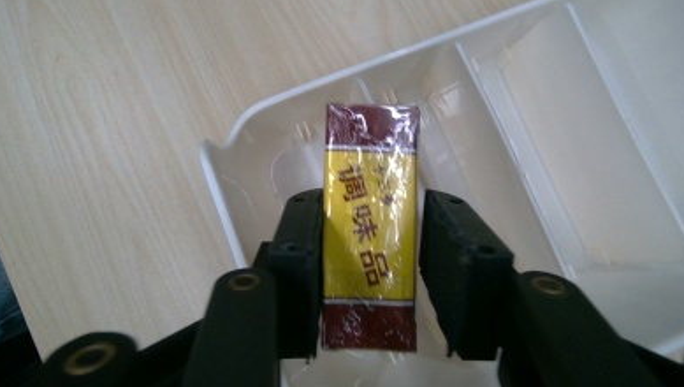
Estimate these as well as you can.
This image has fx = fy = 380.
Query: Find a yellow-and-brown packet and give the pixel.
Result: (371, 217)
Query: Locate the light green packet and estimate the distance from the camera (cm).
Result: not visible
